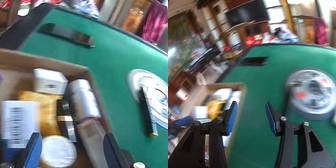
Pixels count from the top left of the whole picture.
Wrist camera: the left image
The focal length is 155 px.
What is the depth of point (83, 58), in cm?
37.5
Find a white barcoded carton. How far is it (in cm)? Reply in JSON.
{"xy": [19, 121], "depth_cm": 13.6}
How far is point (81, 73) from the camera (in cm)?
28.1
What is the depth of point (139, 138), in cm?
26.1
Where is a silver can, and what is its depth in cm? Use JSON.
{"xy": [85, 99], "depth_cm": 23.1}
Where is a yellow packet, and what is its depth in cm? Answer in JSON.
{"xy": [46, 111], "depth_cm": 18.9}
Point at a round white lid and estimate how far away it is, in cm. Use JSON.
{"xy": [58, 149], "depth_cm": 15.8}
